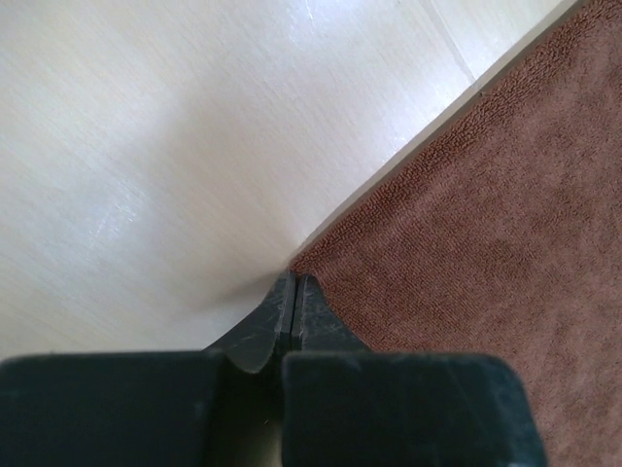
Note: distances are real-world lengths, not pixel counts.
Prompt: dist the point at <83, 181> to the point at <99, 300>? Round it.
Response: ~4 centimetres

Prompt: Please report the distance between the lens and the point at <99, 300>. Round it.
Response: The point at <99, 300> sits about 14 centimetres away.

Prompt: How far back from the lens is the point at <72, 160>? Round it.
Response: I'd say 12 centimetres.

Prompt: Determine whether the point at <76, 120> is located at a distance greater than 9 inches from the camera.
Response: no

